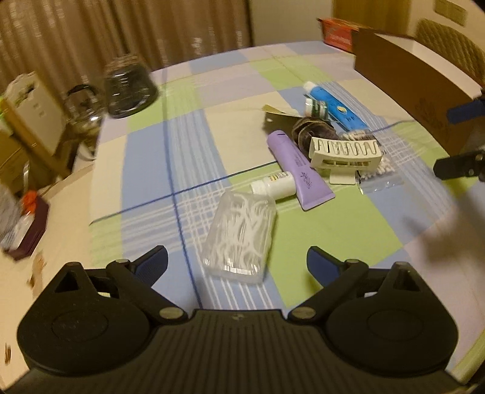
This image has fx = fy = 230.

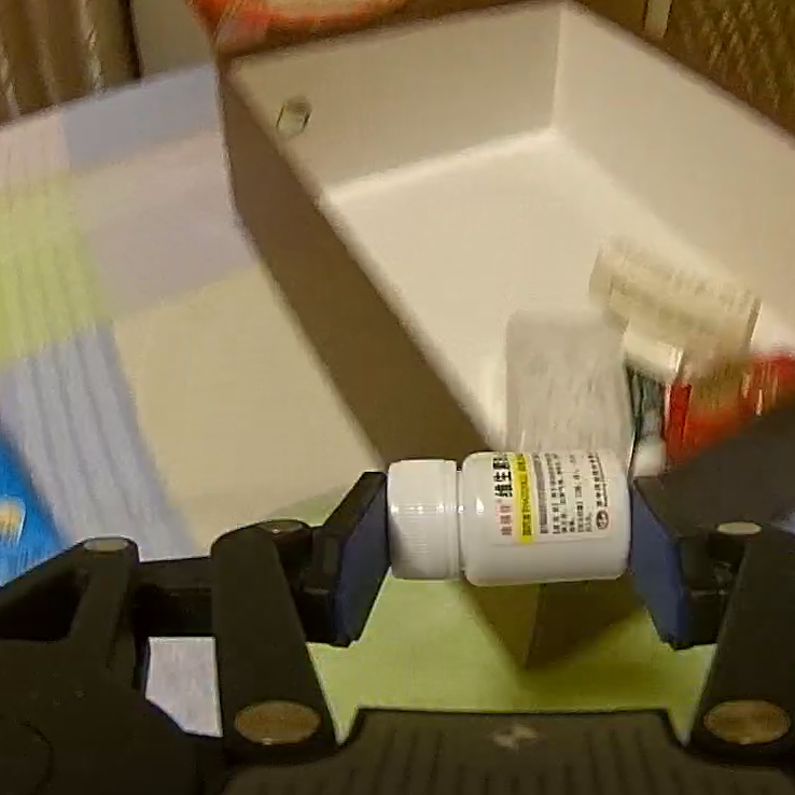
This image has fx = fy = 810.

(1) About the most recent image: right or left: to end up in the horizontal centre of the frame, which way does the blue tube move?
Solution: Right.
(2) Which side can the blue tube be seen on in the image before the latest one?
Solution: Right.
